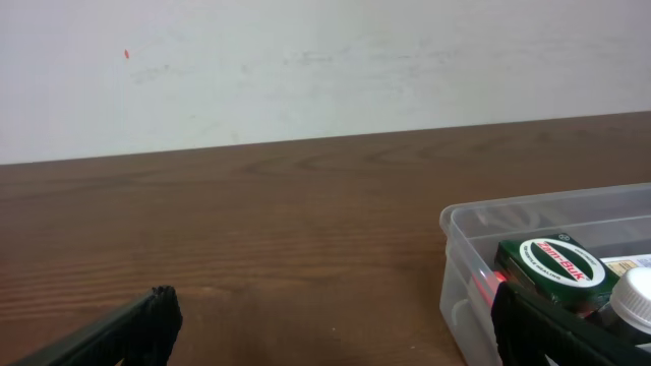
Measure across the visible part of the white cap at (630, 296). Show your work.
Physical span ~ 2.7 cm
Edges: (630, 269), (630, 324)
Span in the image = 324 - 269 = 55 px
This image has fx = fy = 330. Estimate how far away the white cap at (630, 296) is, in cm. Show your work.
Depth = focal length * physical span / span in the image = 330 * 2.7 / 55 = 16.2 cm
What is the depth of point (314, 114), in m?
0.589
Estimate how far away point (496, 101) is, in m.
0.628
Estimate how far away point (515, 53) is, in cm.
58.6
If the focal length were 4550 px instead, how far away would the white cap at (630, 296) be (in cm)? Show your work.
Depth = focal length * physical span / span in the image = 4550 * 2.7 / 55 = 223.4 cm
